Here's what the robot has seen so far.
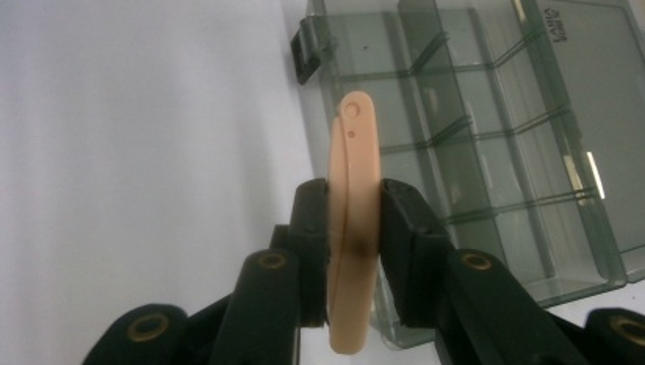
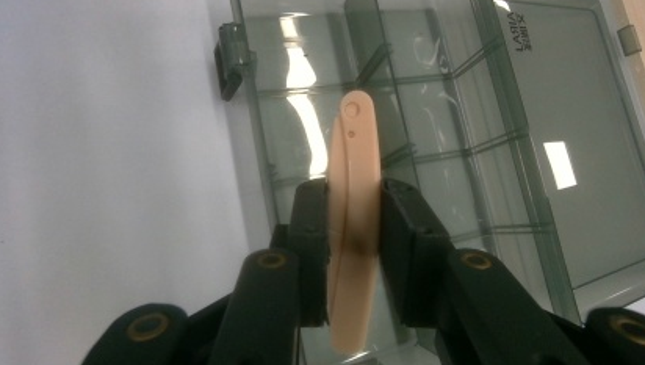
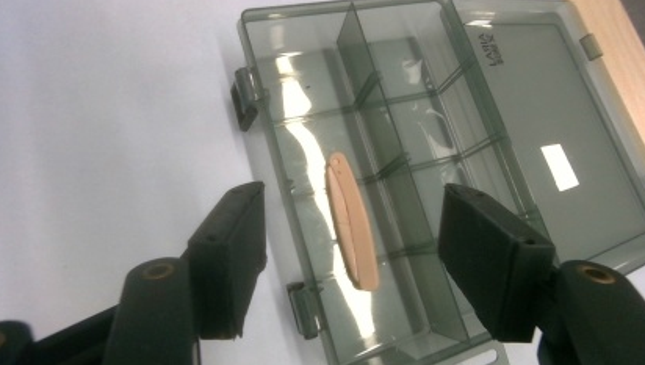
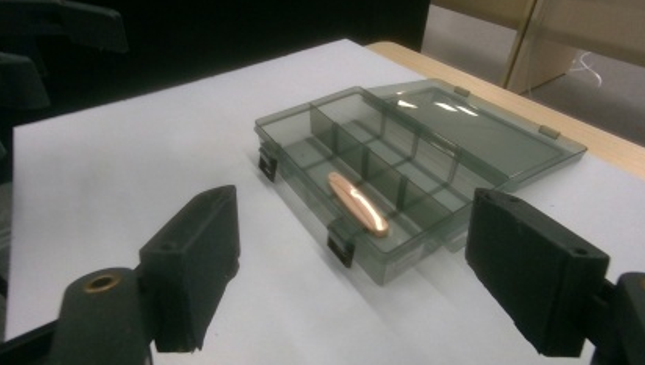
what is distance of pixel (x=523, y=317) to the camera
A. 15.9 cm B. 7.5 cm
B
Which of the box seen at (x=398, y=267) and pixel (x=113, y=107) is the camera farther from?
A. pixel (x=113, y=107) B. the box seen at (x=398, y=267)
A
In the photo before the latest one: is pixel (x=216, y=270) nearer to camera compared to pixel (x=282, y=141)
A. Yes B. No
A
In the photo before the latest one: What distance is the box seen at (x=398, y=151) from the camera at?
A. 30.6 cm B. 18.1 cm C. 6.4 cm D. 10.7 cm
B
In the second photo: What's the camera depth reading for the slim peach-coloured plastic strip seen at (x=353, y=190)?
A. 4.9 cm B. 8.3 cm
B
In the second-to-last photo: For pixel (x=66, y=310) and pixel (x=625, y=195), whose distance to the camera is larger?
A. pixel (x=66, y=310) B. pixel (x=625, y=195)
B
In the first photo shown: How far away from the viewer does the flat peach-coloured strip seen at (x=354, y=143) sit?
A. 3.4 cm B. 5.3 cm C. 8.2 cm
C
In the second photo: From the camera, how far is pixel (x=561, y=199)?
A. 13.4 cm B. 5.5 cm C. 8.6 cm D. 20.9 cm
D
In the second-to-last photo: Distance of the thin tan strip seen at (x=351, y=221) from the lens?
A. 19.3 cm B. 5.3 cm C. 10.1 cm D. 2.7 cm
A
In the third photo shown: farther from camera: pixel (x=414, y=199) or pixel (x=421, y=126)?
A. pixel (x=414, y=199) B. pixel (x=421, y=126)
B
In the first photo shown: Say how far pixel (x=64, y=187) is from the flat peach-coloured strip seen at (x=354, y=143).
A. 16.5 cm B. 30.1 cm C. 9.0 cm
A
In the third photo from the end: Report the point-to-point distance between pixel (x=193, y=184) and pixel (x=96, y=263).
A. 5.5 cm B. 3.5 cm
A
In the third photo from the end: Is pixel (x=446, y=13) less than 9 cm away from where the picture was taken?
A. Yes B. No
B
